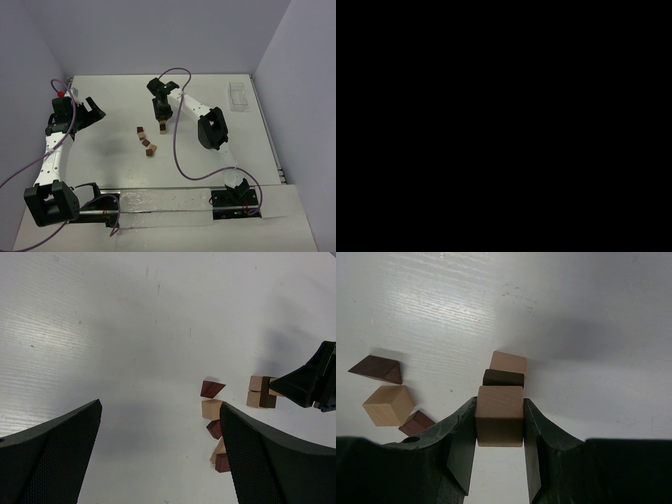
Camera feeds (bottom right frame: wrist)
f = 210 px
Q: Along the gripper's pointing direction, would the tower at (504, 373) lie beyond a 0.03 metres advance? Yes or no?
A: no
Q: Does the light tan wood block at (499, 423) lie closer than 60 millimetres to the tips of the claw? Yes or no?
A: yes
